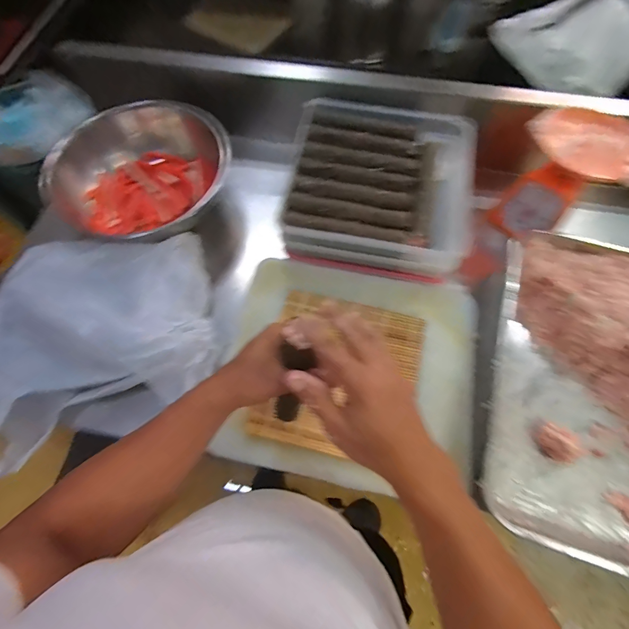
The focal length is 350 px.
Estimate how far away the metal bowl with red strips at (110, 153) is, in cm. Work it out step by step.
Edges: (39, 171), (227, 170)
Actual size ~ 35.2 cm
Apparent size = sqrt((227 - 39)**2 + (171 - 170)**2) = 188 px
Distance = focal length * actual size / apparent size = 350 * 35.2 / 188 = 65.5 cm
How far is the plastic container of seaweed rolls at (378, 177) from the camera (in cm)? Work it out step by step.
Edges: (281, 207), (472, 234)
Actual size ~ 34.7 cm
Apparent size = sqrt((472 - 281)**2 + (234 - 207)**2) = 193 px
Distance = focal length * actual size / apparent size = 350 * 34.7 / 193 = 62.9 cm
